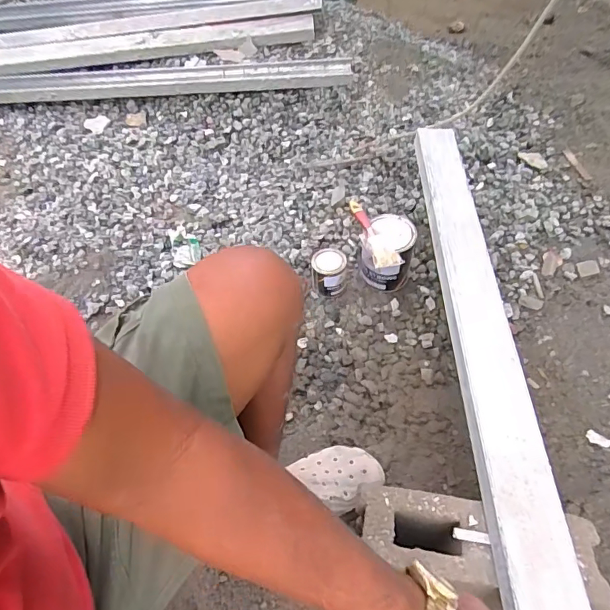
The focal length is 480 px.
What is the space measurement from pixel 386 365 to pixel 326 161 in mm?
657

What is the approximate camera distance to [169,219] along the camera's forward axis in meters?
1.257

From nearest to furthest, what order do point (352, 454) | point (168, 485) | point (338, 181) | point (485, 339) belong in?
point (168, 485) < point (485, 339) < point (352, 454) < point (338, 181)

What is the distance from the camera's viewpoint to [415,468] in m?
0.817

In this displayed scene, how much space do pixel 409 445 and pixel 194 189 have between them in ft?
2.975

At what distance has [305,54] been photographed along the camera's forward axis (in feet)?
5.120

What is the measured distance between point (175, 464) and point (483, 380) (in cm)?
48.2

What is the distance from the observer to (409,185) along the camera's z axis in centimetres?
123.3

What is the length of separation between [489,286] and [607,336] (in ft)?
1.296

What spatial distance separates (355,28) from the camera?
1.648 metres

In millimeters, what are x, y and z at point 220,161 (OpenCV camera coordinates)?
(-250, -426, 1413)

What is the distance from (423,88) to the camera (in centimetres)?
142.5

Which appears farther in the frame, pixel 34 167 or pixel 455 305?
pixel 34 167

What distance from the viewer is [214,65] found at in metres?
1.573

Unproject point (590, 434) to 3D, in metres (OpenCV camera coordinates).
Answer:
(0.498, 0.226, 0.832)

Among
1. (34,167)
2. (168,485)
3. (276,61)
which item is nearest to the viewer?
(168,485)

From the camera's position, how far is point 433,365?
0.931 metres

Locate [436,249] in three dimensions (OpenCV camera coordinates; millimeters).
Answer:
(228, -96, 828)

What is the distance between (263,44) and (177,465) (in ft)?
5.304

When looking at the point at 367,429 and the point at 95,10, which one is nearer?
the point at 367,429

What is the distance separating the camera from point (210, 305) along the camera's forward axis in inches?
17.43

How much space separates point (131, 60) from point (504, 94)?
4.089 ft

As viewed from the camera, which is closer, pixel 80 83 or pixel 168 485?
pixel 168 485
